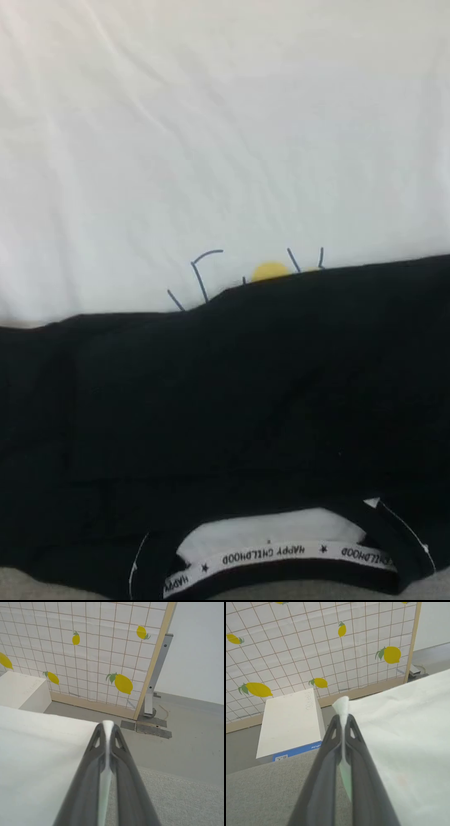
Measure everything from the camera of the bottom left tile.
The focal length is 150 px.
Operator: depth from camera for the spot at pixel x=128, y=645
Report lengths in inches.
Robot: In camera coordinates, the spot at pixel x=128, y=645 has a depth of 21.3 inches.
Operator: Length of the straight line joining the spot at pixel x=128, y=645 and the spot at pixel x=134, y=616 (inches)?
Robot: The distance of the spot at pixel x=128, y=645 from the spot at pixel x=134, y=616 is about 3.7 inches.
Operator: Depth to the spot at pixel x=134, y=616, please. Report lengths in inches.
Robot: From the lens, the spot at pixel x=134, y=616 is about 18.7 inches away.
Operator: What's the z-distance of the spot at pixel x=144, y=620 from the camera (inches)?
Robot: Relative to the camera, the spot at pixel x=144, y=620 sits at a depth of 18.8 inches.
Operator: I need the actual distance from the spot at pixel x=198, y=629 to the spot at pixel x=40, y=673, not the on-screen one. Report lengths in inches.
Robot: Measured point to point, the spot at pixel x=198, y=629 and the spot at pixel x=40, y=673 are 28.1 inches apart.
